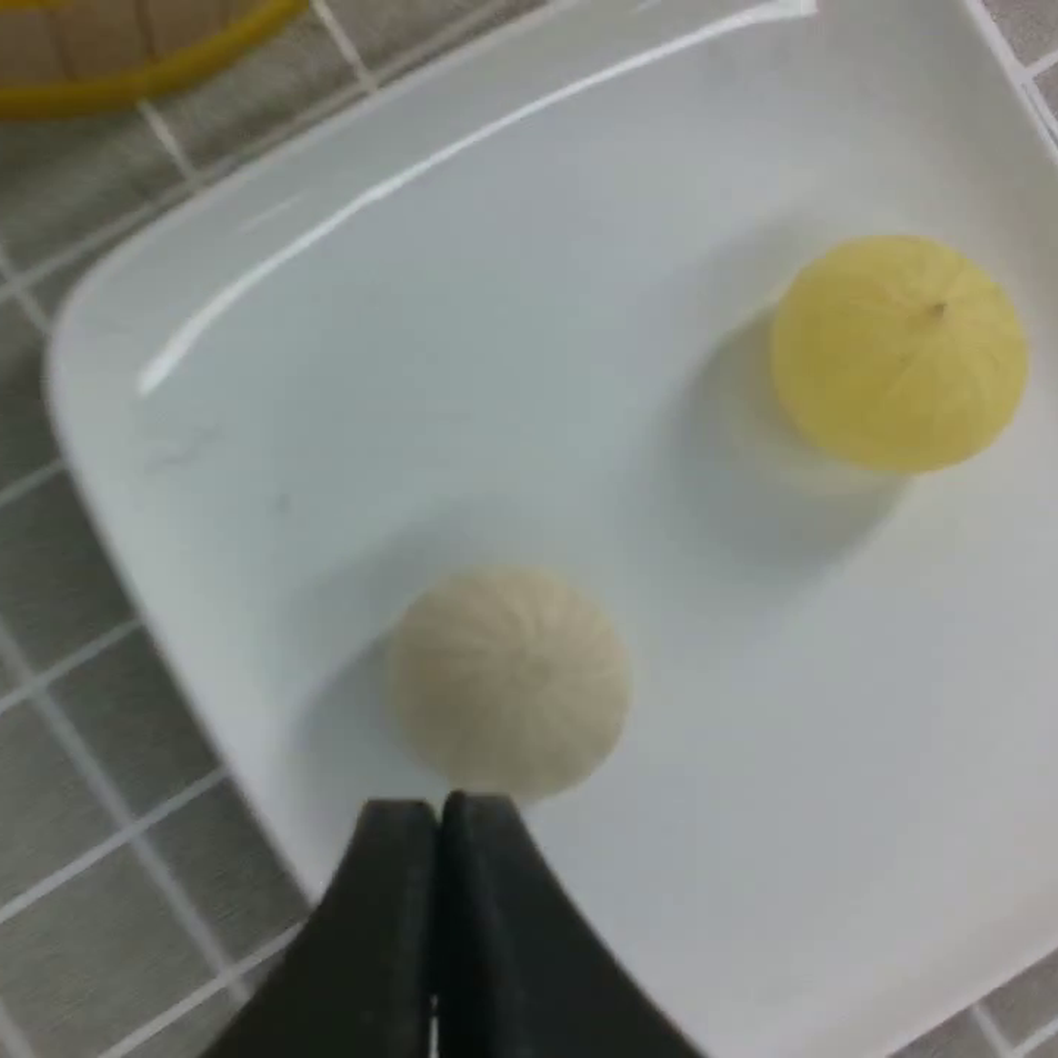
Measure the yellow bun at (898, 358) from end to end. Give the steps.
True size ≈ 5.4 cm
Endpoints: (898, 235), (898, 473)
Size in pixels = 473 − 235 = 238 px
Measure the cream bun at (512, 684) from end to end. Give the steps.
True size ≈ 5.7 cm
Endpoints: (427, 590), (591, 772)
Size in pixels = √((591 − 427)² + (772 − 590)²) = 245 px
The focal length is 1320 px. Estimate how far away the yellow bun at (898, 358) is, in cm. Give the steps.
Depth = focal length × true size / size in pixels = 1320 × 5.4 / 238 = 29.9 cm
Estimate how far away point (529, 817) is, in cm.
31.0
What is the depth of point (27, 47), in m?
0.266
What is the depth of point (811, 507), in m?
0.322
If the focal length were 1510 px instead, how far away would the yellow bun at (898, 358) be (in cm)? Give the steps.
Depth = focal length × true size / size in pixels = 1510 × 5.4 / 238 = 34.3 cm
